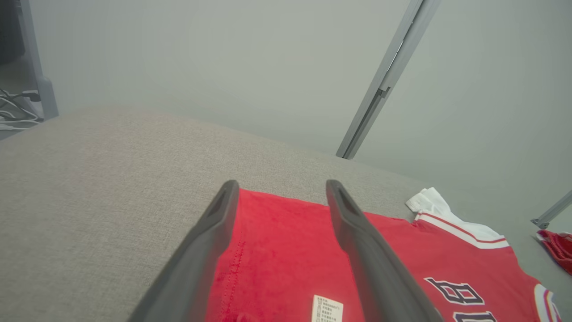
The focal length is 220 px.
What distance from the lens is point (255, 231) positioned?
212mm

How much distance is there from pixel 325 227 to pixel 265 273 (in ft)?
0.294

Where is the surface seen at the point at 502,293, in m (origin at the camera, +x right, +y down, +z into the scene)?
(0.250, 0.141, 0.238)

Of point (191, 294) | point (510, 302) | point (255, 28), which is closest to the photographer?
point (191, 294)

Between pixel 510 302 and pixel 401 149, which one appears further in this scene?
pixel 401 149

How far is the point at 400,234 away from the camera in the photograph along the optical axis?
0.888 feet

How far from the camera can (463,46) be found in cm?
58.6

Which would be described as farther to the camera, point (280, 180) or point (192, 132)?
point (192, 132)

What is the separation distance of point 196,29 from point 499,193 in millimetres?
1197

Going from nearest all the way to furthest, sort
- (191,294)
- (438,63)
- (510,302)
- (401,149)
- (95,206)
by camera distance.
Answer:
(191,294) < (95,206) < (510,302) < (438,63) < (401,149)

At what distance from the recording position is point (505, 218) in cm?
46.3

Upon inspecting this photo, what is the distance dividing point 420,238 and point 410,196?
122mm

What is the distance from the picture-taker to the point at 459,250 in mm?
271

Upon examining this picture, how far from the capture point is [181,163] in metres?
0.276

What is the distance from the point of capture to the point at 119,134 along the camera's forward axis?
0.969ft

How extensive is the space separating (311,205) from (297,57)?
478 mm

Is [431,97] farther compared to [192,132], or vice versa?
[431,97]

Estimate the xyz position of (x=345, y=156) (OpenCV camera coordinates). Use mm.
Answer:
(206, -52, 768)

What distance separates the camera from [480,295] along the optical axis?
0.227 metres

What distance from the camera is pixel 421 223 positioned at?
29.1cm

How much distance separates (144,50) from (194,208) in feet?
1.884

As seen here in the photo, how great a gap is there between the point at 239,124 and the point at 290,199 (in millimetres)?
480

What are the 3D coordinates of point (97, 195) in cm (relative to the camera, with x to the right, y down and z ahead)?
(-18.0, 2.3, 20.2)
